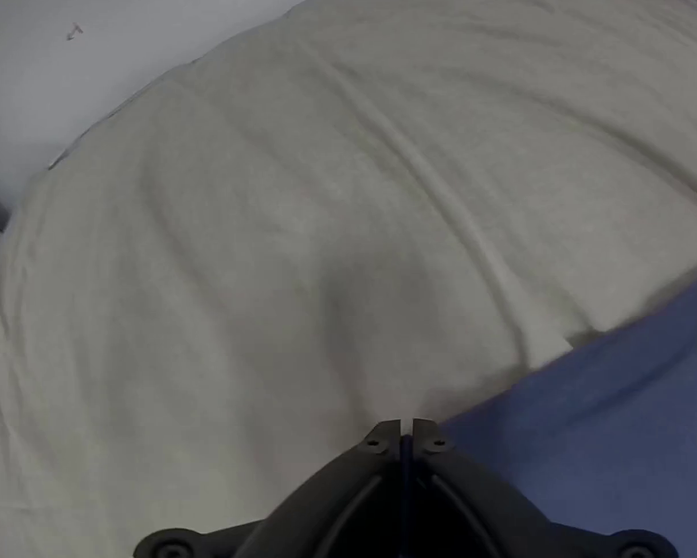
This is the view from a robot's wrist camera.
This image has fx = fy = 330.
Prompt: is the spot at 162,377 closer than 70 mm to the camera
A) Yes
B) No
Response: B

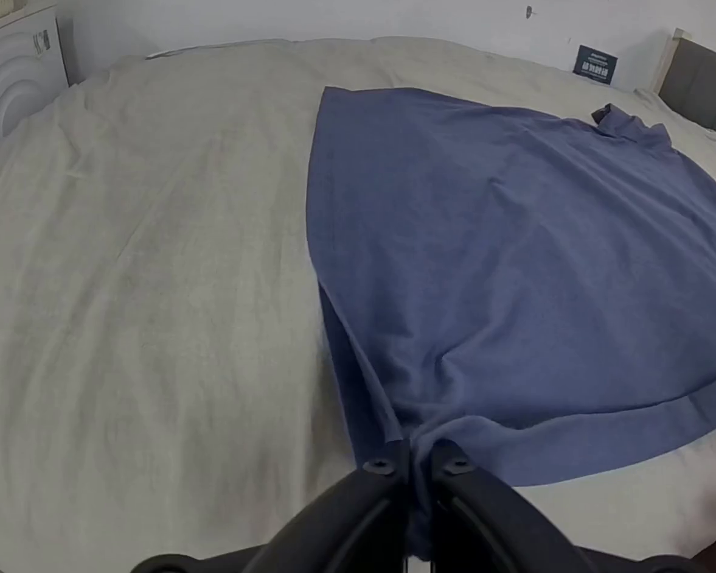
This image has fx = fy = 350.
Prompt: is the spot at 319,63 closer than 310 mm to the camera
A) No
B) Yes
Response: A

